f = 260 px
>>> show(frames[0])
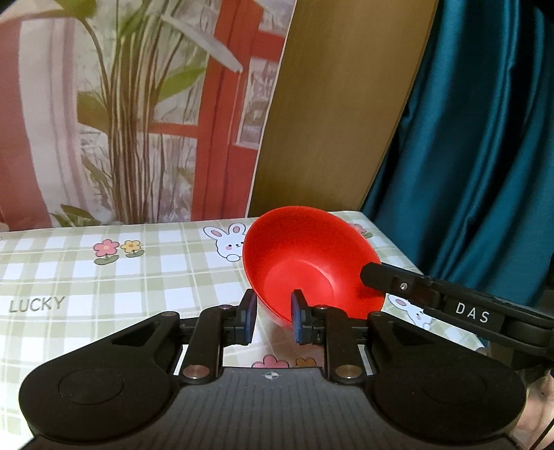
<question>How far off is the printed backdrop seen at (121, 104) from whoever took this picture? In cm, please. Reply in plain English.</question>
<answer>It's about 28.8 cm away.</answer>
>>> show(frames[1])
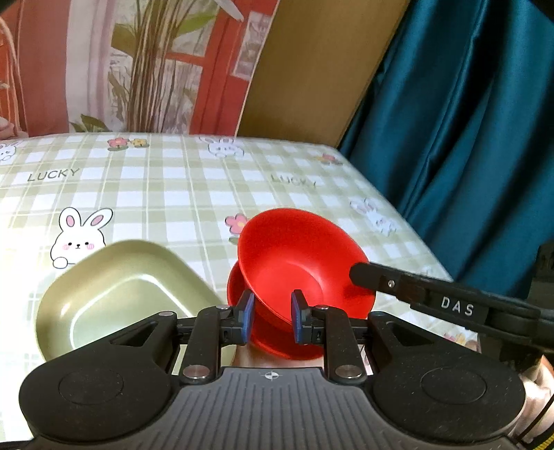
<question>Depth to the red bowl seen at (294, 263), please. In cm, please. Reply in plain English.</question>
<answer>Roughly 21.0 cm.</answer>
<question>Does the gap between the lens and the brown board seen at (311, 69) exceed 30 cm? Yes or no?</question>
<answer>yes</answer>
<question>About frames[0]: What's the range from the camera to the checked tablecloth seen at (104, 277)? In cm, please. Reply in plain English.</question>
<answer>I'd say 27.8 cm.</answer>
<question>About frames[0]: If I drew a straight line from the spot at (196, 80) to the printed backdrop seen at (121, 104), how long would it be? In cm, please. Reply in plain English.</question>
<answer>Around 11.3 cm.</answer>
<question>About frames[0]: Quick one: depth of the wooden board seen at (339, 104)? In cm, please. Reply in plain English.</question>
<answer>I'd say 44.6 cm.</answer>
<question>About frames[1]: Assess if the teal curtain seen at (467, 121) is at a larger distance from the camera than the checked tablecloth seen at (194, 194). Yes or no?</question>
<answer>yes</answer>
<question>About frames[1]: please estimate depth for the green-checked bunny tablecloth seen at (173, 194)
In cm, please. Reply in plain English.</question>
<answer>I'd say 32.3 cm.</answer>
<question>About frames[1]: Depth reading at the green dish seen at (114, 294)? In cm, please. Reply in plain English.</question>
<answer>It's about 19.0 cm away.</answer>
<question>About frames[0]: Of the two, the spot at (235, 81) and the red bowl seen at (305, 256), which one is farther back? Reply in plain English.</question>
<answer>Probably the spot at (235, 81).</answer>
